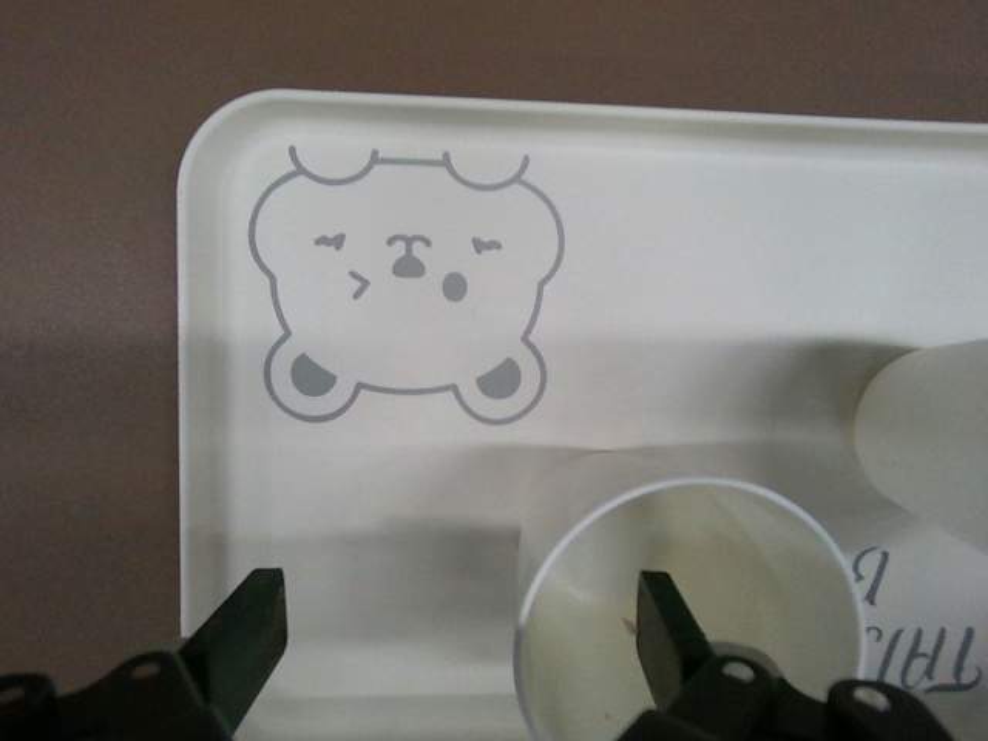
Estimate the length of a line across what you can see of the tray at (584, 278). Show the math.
Physical size ≈ 22.7 cm
Edges: (181, 416), (849, 416)
Size in pixels = 849 − 181 = 668 px
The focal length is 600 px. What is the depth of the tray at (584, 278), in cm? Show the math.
Distance from the camera = focal length × physical size ÷ size in pixels = 600 × 22.7 ÷ 668 = 20.4 cm
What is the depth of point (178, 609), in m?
0.203
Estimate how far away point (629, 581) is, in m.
0.209
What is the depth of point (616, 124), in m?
0.196
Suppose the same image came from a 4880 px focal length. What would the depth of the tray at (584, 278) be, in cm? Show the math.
Distance from the camera = focal length × physical size ÷ size in pixels = 4880 × 22.7 ÷ 668 = 165.8 cm
